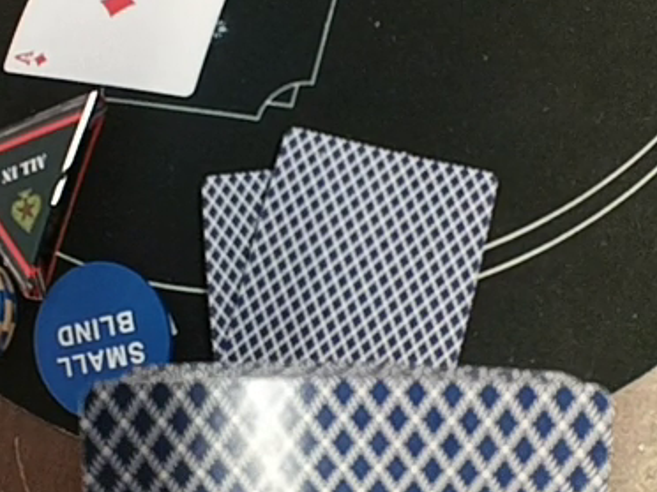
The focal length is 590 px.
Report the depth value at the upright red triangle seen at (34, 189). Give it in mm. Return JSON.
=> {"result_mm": 179}
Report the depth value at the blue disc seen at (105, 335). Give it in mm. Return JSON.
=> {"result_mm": 169}
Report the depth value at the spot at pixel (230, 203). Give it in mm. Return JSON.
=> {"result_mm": 169}
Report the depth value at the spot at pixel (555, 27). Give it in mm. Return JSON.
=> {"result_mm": 168}
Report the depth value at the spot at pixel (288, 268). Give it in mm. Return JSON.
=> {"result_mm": 164}
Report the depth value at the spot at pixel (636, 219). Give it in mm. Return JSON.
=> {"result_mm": 155}
